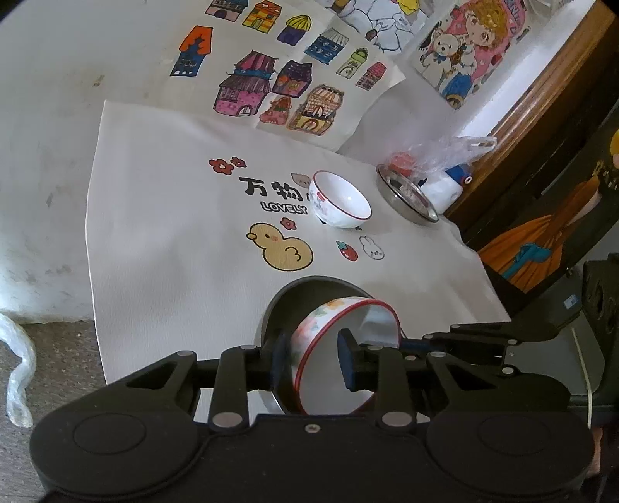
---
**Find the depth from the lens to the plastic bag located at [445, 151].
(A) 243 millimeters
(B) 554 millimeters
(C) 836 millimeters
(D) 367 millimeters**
B

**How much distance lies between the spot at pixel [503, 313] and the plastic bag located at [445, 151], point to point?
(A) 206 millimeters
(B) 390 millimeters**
B

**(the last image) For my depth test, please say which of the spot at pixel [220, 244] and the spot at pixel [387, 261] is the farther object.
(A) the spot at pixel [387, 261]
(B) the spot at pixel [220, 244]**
A

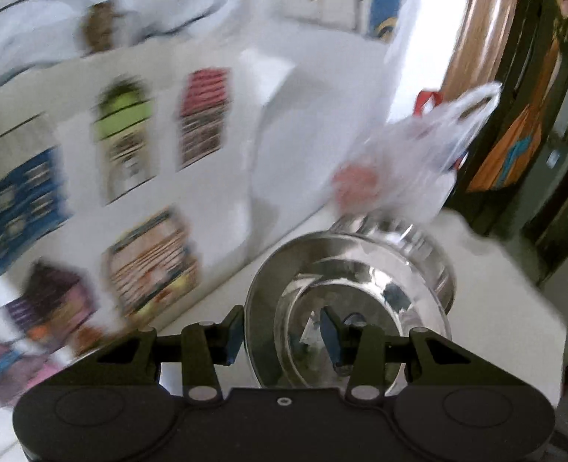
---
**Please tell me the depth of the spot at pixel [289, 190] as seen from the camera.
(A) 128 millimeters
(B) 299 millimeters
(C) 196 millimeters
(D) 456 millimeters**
B

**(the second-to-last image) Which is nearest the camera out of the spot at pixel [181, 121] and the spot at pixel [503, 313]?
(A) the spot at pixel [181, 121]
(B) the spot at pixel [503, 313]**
A

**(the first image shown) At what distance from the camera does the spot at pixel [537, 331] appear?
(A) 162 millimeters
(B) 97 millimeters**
A

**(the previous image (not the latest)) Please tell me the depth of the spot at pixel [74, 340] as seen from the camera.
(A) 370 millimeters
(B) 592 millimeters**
B

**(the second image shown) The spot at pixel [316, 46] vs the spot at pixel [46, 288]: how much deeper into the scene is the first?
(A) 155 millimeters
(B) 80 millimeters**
B

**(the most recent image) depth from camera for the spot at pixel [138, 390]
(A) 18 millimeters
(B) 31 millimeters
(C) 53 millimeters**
C

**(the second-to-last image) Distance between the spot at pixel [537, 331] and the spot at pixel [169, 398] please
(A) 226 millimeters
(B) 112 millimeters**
A

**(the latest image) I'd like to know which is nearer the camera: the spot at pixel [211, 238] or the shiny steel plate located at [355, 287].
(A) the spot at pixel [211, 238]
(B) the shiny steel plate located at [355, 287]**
B

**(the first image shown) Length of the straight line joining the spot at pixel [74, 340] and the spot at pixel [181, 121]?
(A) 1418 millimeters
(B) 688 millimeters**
B

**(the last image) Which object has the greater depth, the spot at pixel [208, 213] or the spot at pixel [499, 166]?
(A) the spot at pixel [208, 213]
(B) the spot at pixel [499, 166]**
B

